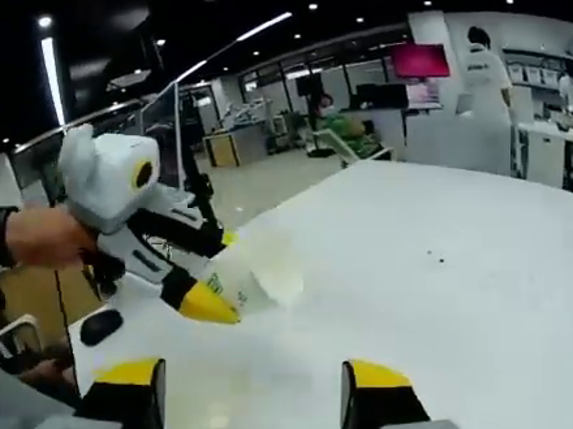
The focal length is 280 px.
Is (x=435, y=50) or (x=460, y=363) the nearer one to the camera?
(x=460, y=363)

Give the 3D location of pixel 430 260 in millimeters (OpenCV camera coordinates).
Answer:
(270, 81, 455)

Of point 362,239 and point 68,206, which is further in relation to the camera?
point 362,239

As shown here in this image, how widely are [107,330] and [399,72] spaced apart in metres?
2.884

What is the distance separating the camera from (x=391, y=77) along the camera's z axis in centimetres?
435.1

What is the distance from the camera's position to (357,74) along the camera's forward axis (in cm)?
468.8

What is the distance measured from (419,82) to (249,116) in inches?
139.94

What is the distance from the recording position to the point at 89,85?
10.756 ft

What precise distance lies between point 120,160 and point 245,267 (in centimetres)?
12.6

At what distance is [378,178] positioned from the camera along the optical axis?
905mm

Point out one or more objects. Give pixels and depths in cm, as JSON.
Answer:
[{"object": "white table", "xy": [459, 273], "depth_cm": 40.2}, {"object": "cup", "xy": [266, 267], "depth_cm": 19.3}]

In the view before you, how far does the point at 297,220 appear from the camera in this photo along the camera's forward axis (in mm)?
716

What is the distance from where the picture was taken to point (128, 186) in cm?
19.0

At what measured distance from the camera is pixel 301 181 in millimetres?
3369

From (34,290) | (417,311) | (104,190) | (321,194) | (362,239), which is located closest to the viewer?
(104,190)

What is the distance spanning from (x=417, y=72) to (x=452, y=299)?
2.635 m

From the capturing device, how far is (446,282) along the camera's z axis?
39.1cm

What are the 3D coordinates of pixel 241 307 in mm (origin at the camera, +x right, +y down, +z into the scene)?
(-35, 74, 207)
